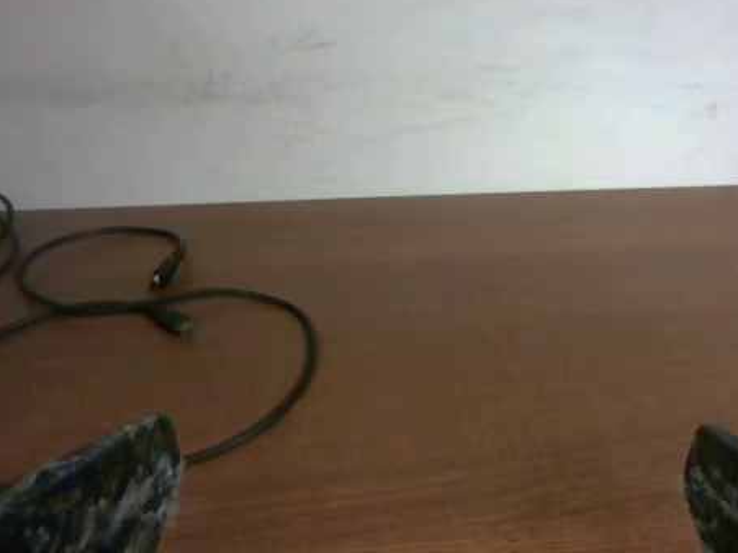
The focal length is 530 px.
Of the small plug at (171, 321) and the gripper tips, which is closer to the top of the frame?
the small plug at (171, 321)
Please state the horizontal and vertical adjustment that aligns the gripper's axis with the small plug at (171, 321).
8.1 inches to the left, 5.8 inches down
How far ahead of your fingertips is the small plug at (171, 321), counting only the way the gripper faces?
about 10.6 inches
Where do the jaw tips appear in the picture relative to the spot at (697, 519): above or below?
above
